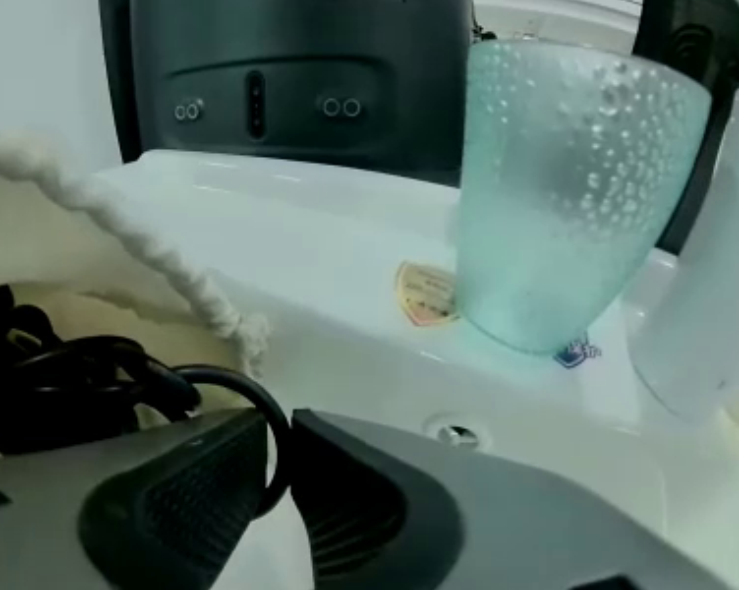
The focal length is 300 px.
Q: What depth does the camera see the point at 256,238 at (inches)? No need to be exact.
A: 6 inches
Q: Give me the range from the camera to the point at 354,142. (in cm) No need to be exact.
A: 35 centimetres
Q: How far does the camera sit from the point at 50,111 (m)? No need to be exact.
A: 0.21 metres
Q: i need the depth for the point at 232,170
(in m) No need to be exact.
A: 0.21 metres
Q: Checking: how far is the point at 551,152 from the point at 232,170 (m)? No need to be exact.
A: 0.22 metres
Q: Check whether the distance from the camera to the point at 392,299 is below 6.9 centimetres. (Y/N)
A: N
